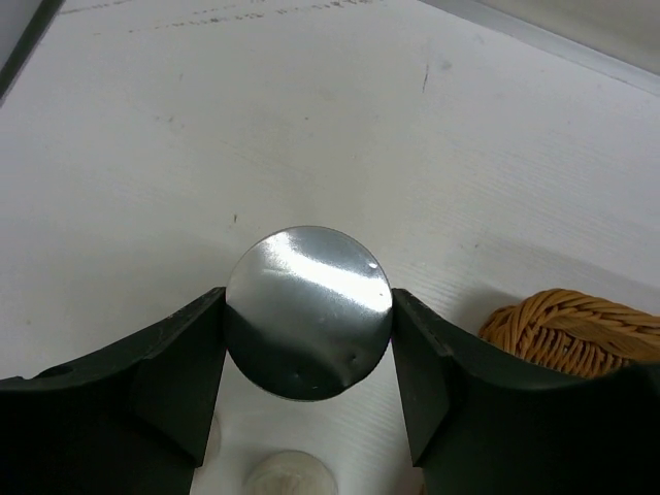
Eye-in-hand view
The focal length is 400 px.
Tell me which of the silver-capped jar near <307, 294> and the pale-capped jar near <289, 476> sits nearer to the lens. the silver-capped jar
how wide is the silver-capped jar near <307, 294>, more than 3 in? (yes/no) no
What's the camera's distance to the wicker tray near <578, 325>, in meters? 0.244 m
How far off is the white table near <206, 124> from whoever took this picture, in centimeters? 30.5 cm
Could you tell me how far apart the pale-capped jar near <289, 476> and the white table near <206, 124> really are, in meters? 0.252 m
